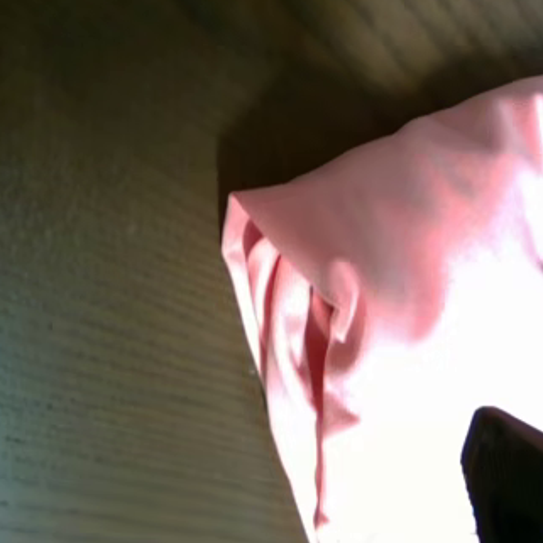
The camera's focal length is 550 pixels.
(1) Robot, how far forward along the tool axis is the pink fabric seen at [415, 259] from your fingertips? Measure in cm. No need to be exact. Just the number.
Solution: 5
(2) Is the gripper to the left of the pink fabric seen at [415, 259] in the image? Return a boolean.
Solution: True
